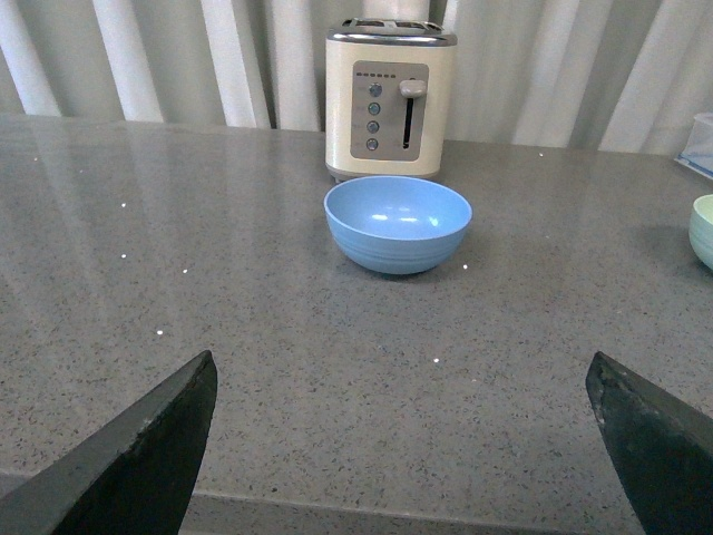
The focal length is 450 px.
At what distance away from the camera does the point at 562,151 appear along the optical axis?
78.8 cm

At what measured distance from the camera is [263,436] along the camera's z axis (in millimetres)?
264

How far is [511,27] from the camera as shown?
0.706 m

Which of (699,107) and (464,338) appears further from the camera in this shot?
(699,107)

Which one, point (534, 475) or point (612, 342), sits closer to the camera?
point (534, 475)

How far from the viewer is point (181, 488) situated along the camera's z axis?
8.4cm

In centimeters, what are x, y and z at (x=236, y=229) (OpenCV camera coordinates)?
(-13.1, -4.9, 48.9)

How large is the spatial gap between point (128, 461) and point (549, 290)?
399mm

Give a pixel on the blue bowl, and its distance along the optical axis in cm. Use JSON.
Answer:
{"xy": [397, 224], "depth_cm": 47.0}

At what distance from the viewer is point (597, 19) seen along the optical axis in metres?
0.670

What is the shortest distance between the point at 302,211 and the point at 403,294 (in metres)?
0.201

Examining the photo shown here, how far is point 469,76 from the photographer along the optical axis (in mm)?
737

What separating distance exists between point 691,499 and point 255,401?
0.248 m

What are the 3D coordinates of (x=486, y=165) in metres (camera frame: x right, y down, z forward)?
(0.208, -0.173, 0.707)

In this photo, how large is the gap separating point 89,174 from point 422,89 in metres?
0.474

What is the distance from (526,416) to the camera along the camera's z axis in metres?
0.280

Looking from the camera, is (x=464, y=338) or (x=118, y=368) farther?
(x=464, y=338)

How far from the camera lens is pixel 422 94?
0.497 m
